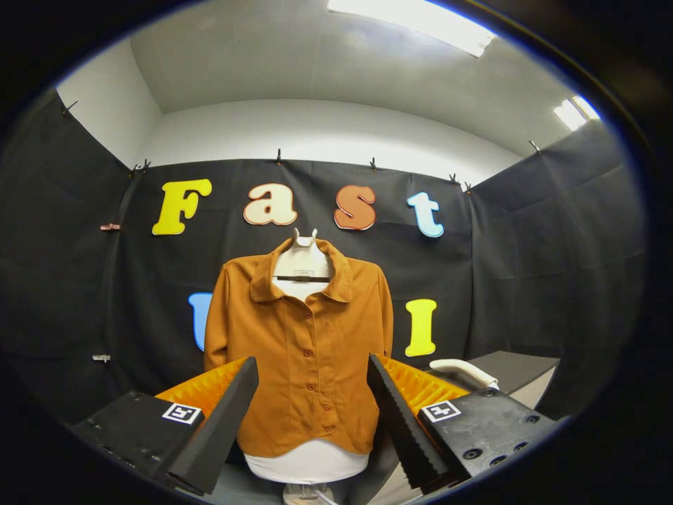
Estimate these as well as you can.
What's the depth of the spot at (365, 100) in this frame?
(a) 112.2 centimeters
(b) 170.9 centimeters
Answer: b
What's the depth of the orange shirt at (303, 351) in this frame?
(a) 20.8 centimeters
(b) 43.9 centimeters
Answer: b
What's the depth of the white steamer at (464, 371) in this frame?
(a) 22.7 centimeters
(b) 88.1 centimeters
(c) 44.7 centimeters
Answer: c
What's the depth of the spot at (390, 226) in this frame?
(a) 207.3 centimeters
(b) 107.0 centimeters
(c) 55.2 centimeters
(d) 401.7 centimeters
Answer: b
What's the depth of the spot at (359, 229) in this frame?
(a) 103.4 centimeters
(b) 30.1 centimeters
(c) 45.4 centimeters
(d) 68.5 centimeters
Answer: a
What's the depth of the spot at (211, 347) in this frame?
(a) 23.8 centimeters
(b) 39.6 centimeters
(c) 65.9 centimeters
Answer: b
